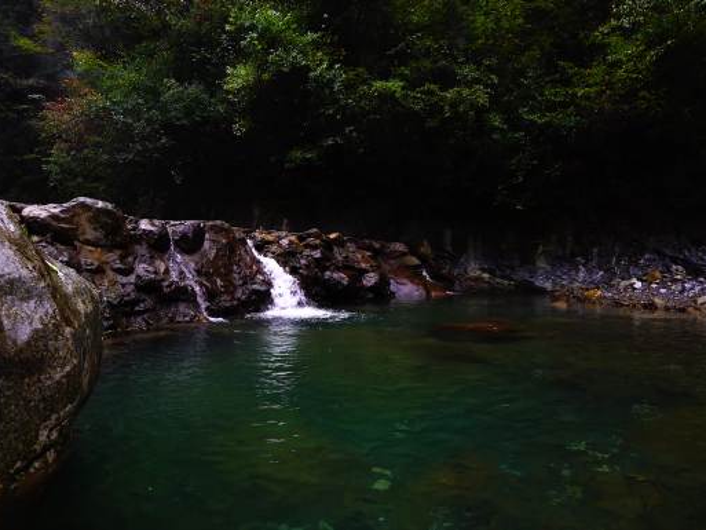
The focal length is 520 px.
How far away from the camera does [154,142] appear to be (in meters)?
18.1

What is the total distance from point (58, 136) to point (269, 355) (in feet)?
63.1

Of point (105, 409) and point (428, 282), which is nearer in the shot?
point (105, 409)

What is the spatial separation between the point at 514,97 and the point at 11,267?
15.8 metres

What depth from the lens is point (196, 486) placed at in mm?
3252

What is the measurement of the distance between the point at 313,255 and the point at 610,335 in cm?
755

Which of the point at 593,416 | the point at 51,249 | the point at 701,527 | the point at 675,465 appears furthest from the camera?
the point at 51,249

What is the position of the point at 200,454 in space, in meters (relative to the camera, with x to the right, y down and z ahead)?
(-1.08, 1.35, 3.73)

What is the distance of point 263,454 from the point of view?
12.1 ft

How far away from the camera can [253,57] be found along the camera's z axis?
611 inches

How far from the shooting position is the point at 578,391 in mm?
5070

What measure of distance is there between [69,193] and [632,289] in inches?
834

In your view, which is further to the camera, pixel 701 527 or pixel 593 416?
pixel 593 416

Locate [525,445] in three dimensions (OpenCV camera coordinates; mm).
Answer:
(1284, 1344, 3805)

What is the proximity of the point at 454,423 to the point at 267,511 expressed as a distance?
190cm

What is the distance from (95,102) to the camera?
18.4 meters

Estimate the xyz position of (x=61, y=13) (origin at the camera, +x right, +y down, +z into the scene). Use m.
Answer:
(-12.60, -10.90, 22.96)

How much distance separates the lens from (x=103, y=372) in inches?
239

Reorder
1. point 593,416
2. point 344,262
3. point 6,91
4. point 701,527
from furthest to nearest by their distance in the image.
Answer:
1. point 6,91
2. point 344,262
3. point 593,416
4. point 701,527

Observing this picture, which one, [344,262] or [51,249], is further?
[344,262]

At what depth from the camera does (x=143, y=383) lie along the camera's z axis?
5654mm

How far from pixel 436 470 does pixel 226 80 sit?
1555cm

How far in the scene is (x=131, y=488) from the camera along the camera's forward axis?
128 inches
